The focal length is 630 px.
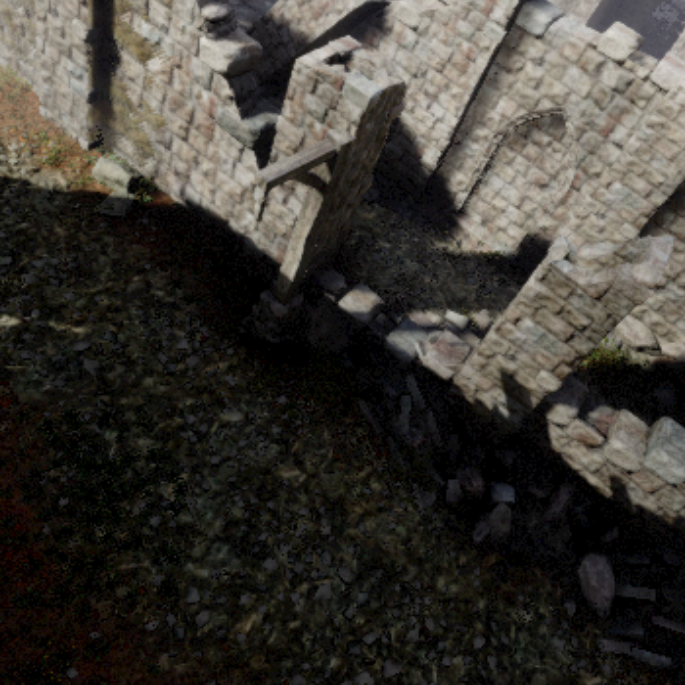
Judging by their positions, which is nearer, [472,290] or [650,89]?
[650,89]

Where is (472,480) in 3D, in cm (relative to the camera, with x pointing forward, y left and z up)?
(1065, -221, -221)

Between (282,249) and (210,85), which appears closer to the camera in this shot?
(210,85)

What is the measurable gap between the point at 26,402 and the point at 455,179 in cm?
979

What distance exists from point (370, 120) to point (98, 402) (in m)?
5.87

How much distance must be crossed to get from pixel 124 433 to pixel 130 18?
6.87 metres

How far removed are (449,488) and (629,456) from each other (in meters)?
2.98

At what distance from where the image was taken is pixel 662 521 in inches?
413

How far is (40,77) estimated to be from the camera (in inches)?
501

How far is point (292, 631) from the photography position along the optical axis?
9348 millimetres

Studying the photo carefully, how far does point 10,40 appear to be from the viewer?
13.1 meters

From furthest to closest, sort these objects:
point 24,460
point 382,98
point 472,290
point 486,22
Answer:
point 472,290
point 486,22
point 24,460
point 382,98

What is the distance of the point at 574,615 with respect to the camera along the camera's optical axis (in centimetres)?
1045

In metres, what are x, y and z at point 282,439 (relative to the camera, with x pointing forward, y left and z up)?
(10.86, 0.87, -1.47)

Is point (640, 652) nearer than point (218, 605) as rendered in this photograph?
No

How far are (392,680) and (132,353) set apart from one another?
6221 millimetres

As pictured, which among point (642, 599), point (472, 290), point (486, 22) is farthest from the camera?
point (472, 290)

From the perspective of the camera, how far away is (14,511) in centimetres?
932

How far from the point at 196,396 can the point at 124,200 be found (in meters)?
4.43

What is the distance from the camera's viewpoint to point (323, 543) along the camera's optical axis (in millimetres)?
10099

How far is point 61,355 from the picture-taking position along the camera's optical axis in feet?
35.0

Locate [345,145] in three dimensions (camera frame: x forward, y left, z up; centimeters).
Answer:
(803, -5, 261)

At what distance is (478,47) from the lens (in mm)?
11944
